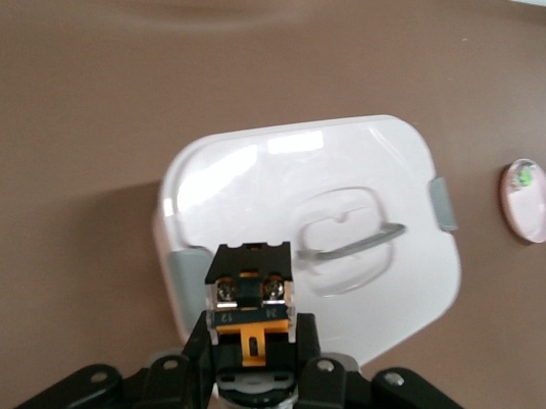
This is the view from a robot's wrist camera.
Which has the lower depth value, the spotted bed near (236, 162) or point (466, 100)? no spotted bed visible
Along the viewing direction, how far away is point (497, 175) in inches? 31.2
